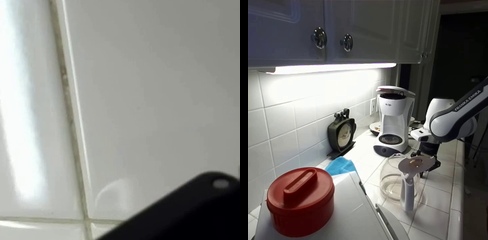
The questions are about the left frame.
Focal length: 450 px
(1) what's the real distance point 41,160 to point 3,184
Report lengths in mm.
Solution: about 22 mm
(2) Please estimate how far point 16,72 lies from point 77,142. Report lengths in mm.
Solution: about 35 mm
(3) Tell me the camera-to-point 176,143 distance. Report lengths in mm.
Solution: about 177 mm
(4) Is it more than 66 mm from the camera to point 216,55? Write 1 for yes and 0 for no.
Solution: 1
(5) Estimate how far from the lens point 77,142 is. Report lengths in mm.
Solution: about 188 mm
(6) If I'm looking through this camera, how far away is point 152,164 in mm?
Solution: about 184 mm
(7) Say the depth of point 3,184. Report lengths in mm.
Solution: about 207 mm
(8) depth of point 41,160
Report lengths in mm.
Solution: about 197 mm
